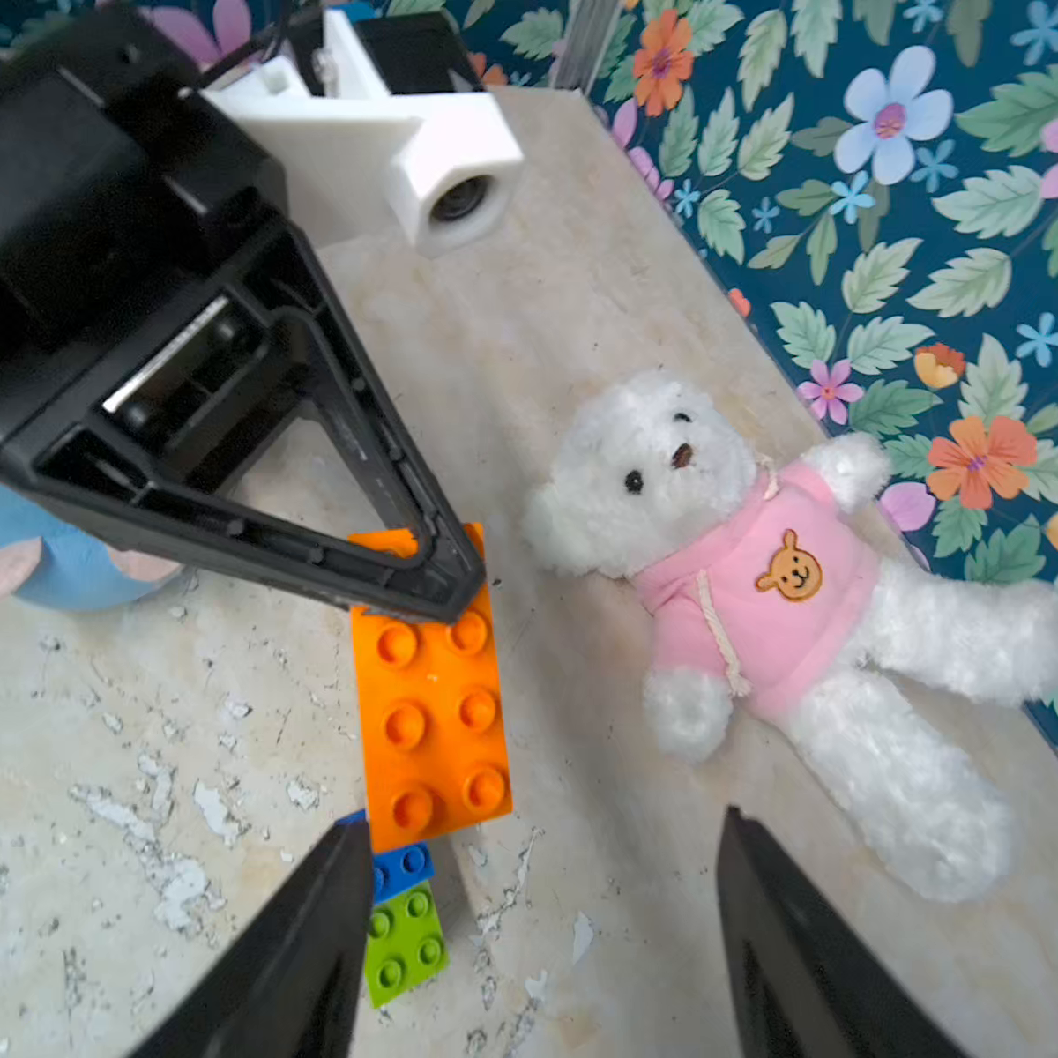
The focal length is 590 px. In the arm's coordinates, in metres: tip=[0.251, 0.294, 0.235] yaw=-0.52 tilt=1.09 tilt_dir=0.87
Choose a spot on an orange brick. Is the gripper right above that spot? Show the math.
Orange brick: at (434, 725)
Spot straight below the gripper: (366, 911)
Error right in the picture ≈ -0.012 m, ignoring height (the point only appears right of the landing spot because of the viewpoint)
Error up in the picture ≈ 0.025 m
Picture right, in the arm's axes = (cos(yaw), sin(yaw)) = (cos(-0.52), sin(-0.52)) = (0.868, -0.497)
Picture up, in the arm's axes = (-sin(yaw), cos(yaw)) = (0.497, 0.868)
Move = error right × picture right + error up × picture up = -0.012 × (0.868, -0.497) + 0.025 × (0.497, 0.868) = (0.002, 0.028) m
Goal = tip + move = (0.251, 0.294) + (0.002, 0.028) = (0.253, 0.322) m
Length of the move = √(0.002² + 0.028²) = 0.028 m
Lined up (within 0.02 m)? 0.028 ≥ 0.02, so no
